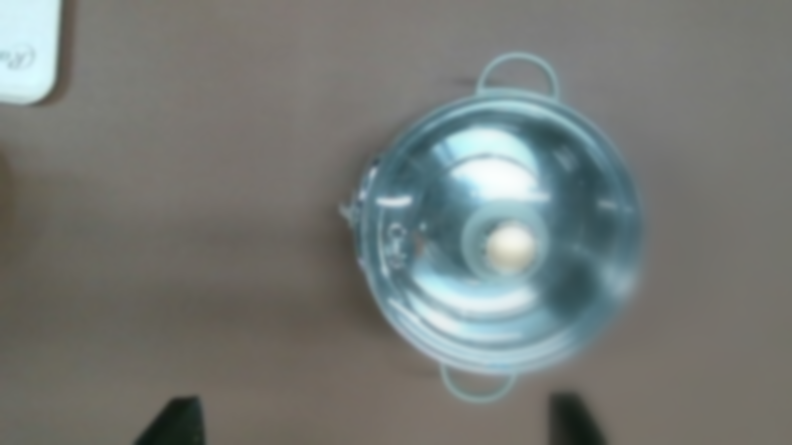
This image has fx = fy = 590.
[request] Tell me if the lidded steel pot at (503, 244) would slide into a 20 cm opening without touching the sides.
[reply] no
